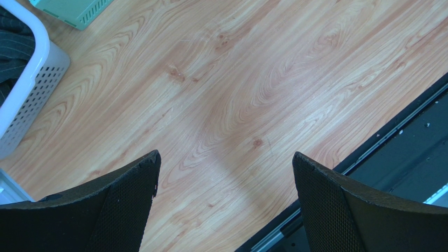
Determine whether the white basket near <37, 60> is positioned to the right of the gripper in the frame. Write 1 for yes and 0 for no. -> 0
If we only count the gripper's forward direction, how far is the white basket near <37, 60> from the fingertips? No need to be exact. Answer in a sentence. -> Along where the gripper points, the separation between its tips and the white basket near <37, 60> is 14 centimeters.
